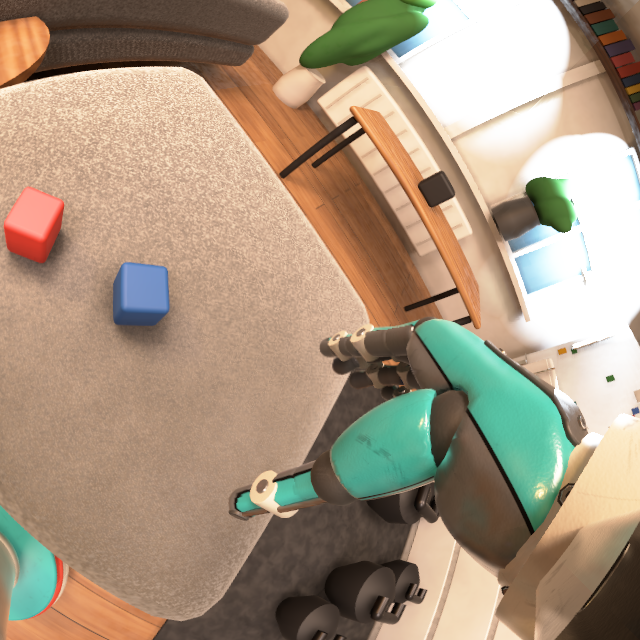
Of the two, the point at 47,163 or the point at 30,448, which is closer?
the point at 30,448

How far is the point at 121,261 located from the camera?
0.910 feet

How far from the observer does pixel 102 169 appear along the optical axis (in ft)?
0.90

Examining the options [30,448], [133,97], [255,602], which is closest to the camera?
[30,448]

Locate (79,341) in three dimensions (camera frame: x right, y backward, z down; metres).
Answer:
(-0.228, -0.224, 0.020)

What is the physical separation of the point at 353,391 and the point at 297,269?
3.457ft

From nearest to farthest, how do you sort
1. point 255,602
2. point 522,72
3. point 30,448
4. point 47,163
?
point 30,448
point 47,163
point 255,602
point 522,72

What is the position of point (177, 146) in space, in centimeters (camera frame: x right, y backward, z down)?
(-21.6, -37.2, -26.3)

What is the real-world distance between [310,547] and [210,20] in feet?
7.10

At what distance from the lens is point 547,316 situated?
7.680ft

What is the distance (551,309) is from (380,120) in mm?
2282

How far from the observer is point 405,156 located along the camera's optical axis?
1509 mm

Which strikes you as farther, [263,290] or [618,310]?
[618,310]

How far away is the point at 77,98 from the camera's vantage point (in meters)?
0.25

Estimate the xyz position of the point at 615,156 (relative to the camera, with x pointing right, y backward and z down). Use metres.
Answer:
(2.287, -1.285, -1.266)

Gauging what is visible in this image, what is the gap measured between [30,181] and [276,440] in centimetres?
43.6

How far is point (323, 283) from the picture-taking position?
53.8 centimetres

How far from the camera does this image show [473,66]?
1505 mm

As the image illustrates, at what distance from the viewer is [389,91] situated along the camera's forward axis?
189.9cm

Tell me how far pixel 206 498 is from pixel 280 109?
2.32 metres

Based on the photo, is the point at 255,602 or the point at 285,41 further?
the point at 285,41

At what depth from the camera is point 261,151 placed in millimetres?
1497

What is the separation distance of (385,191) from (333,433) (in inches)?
73.68
